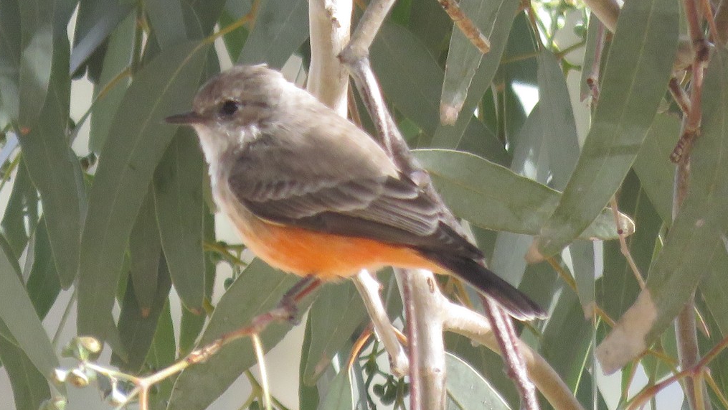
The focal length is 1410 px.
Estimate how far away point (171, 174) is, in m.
0.509
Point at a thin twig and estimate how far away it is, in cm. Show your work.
Pixel: (625, 245)
Endpoints: (612, 195), (642, 289)
Span in pixels = √((642 − 612)² + (289 − 195)²) = 99 px
Actual span ≈ 2.8 cm
Distance = focal length × actual span / span in pixels = 1410 × 2.8 / 99 = 39.9 cm
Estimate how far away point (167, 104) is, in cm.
48.8
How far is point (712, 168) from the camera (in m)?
0.384
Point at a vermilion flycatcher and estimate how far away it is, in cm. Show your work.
Pixel: (323, 189)
Endpoints: (194, 107), (530, 319)
Span in pixels = √((530 − 194)² + (319 − 107)²) = 397 px
Actual span ≈ 13.2 cm
Distance = focal length × actual span / span in pixels = 1410 × 13.2 / 397 = 46.9 cm
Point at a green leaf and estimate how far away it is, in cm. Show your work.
Pixel: (128, 176)
Endpoints: (79, 332), (180, 44)
Span in pixels = √((180 − 79)² + (332 − 44)²) = 305 px
Actual span ≈ 10.2 cm
Distance = focal length × actual span / span in pixels = 1410 × 10.2 / 305 = 47.2 cm
